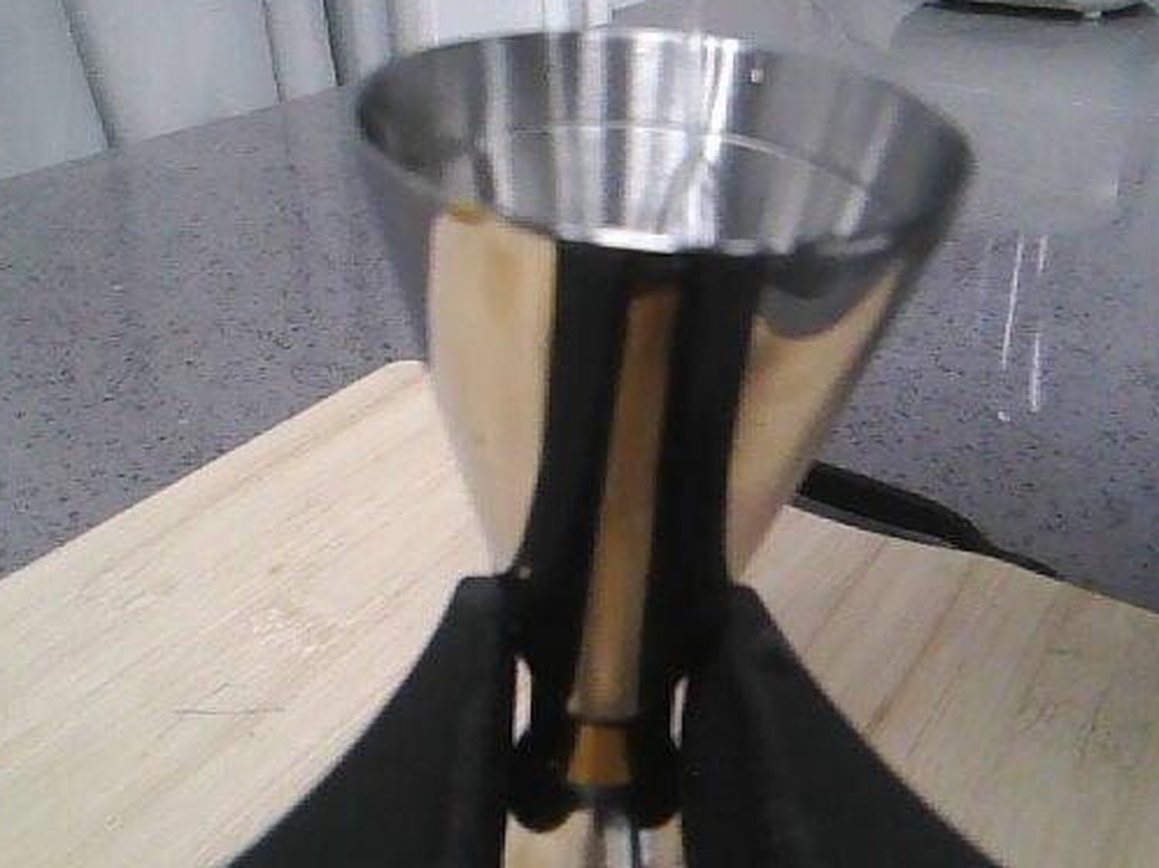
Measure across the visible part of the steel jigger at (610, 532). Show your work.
True size ≈ 7.3 cm
Edge pixels: (610, 31), (610, 827)
Size in the image = 827 - 31 = 796 px
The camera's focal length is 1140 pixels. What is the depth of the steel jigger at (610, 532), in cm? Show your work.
Depth = focal length * true size / size in the image = 1140 * 7.3 / 796 = 10.5 cm
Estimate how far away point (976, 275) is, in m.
0.440
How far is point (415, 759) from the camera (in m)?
0.078
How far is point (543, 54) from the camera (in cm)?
10.5
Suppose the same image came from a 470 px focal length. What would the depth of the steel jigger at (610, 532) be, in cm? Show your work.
Depth = focal length * true size / size in the image = 470 * 7.3 / 796 = 4.3 cm
